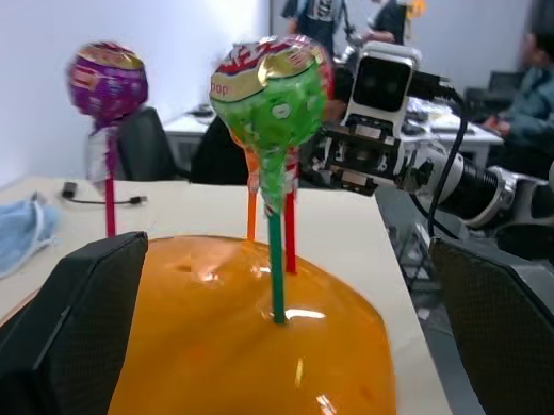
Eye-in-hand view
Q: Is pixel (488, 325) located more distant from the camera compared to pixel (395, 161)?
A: No
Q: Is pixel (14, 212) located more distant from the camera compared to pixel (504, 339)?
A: Yes
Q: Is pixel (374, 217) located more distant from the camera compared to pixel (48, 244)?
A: Yes
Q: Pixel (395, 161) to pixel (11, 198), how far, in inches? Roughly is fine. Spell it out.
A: Twenty-seven inches
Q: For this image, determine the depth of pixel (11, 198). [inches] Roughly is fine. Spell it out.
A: Twenty-nine inches
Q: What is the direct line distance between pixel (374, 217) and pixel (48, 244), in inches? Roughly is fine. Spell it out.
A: Twenty inches
